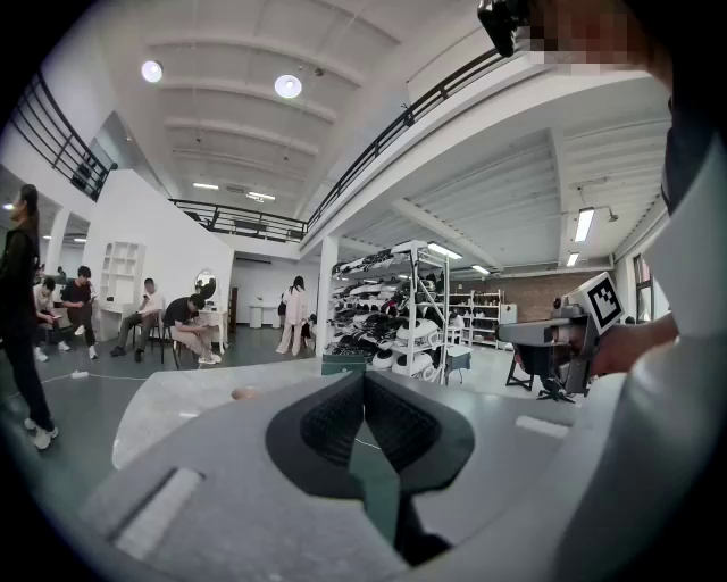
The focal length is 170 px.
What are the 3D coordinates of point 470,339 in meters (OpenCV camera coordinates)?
(3.977, 1.940, 5.596)

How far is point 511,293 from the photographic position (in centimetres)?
488.3

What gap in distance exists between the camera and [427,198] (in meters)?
2.30

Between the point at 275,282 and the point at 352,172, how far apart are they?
460.1cm

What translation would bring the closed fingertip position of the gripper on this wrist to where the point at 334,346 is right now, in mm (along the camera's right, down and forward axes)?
(-501, 972, 2745)

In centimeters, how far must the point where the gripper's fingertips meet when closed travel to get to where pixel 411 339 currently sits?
149.0

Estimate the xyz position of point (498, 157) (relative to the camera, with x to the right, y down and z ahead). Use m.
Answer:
(1.435, -1.379, 1.278)

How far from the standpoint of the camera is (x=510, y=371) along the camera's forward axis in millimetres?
2426

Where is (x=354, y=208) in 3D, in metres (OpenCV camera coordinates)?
(-0.119, -1.159, 2.408)

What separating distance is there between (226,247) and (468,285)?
744.4 centimetres

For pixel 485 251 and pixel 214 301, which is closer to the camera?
pixel 214 301

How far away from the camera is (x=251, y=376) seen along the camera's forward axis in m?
0.73

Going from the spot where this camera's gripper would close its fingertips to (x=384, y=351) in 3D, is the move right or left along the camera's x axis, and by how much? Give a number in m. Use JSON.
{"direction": "right", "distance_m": 0.254}

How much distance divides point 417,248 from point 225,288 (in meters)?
3.75

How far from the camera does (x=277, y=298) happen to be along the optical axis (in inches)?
233.10

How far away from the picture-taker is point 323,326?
314.8cm

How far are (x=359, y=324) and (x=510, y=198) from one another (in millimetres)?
2883

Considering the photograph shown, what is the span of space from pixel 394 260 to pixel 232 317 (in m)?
5.14

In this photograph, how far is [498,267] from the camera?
491.7cm

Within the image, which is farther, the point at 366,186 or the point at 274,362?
the point at 274,362

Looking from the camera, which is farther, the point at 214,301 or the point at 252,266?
the point at 252,266

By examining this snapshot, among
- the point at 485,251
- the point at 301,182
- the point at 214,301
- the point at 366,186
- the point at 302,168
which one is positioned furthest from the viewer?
the point at 301,182

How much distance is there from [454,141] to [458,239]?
98.51 inches

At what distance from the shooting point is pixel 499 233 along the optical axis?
298.4 cm

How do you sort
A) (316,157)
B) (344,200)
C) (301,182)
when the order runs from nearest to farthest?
1. (344,200)
2. (316,157)
3. (301,182)

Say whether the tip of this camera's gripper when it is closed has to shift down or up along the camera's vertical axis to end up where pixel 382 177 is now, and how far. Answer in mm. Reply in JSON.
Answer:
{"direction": "up", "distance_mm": 1378}

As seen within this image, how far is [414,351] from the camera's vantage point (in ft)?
4.86
